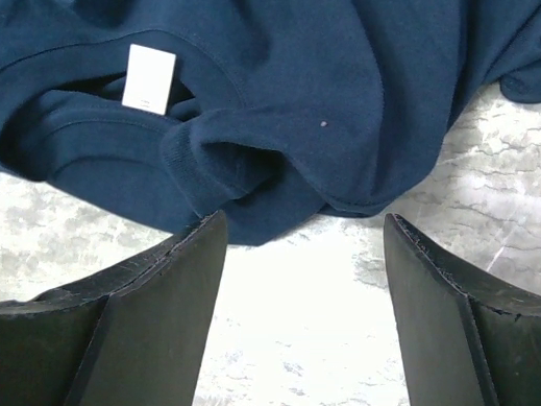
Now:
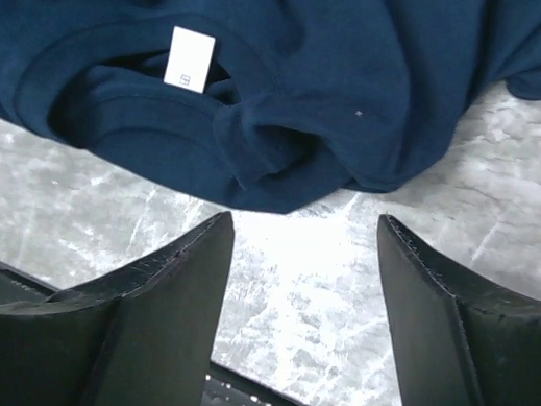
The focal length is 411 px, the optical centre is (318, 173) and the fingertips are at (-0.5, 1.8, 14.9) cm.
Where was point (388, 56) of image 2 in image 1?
[357, 59]
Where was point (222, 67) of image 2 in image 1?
[185, 86]
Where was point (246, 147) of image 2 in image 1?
[198, 169]
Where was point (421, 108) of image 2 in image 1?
[399, 116]
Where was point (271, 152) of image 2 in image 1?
[227, 174]
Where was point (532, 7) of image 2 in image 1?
out of view
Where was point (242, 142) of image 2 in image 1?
[193, 164]
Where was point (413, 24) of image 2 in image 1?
[385, 23]
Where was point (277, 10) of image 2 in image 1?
[239, 20]
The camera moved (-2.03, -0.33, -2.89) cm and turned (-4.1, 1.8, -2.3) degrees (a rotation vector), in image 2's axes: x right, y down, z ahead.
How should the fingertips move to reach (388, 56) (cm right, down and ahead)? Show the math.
In image 1: (357, 59)
Lens distortion: small
With the camera's turn undone = (357, 59) rotated by (4.1, -1.8, 2.3) degrees = (350, 28)
Parallax in x = 350 - 388 = -38 px
Pixels from centre = 350 - 318 = 32 px
Depth = (focal length * move right - pixels from centre * move ahead) / parallax = (411 * (-2.03) - 32 * (-2.89)) / (-38) = (-834.33 - (-92.48)) / (-38) = -741.85 / (-38) = 19.5 cm
Right of the camera = (x - centre x) * depth / focal length = (388 - 318) * 19.5 / 411 = 3.3 cm
Down from the camera = (y - centre y) * depth / focal length = (56 - 173) * 19.5 / 411 = -5.6 cm
Offset = (right, down, depth) - fingertips = (3.3, -5.6, 19.5) - (-0.5, 1.8, 14.9) = (3.8, -7.4, 4.6) cm
Between the fingers? no
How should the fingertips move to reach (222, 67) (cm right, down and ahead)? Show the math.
In image 1: (185, 86)
Lens distortion: small
With the camera's turn undone = (185, 86) rotated by (4.1, -1.8, 2.3) degrees = (172, 48)
Parallax in x = 172 - 222 = -50 px
Pixels from centre = 172 - 318 = -146 px
Depth = (focal length * move right - pixels from centre * move ahead) / parallax = (411 * (-2.03) - (-146) * (-2.89)) / (-50) = (-834.33 - 421.94) / (-50) = -1256.27 / (-50) = 25.1 cm
Right of the camera = (x - centre x) * depth / focal length = (222 - 318) * 25.1 / 411 = -5.9 cm
Down from the camera = (y - centre y) * depth / focal length = (67 - 173) * 25.1 / 411 = -6.5 cm
Offset = (right, down, depth) - fingertips = (-5.9, -6.5, 25.1) - (-0.5, 1.8, 14.9) = (-5.4, -8.3, 10.2) cm
Between the fingers? no
